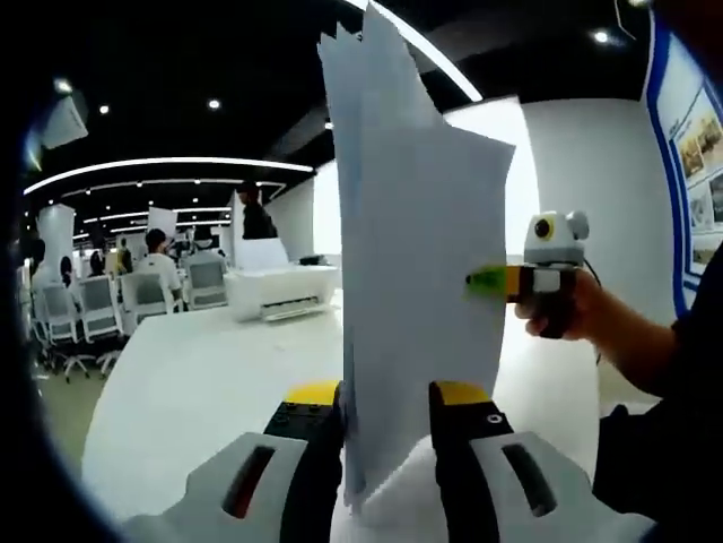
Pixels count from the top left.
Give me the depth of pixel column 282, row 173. roughly 4.69 meters
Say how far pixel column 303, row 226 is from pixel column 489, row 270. roughly 5.14 meters
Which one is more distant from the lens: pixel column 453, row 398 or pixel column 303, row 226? pixel column 303, row 226
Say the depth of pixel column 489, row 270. roughly 0.19 meters
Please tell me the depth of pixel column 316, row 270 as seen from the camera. roughly 0.85 meters
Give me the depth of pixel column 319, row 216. roughly 4.55 meters
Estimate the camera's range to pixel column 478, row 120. roughly 2.22 meters
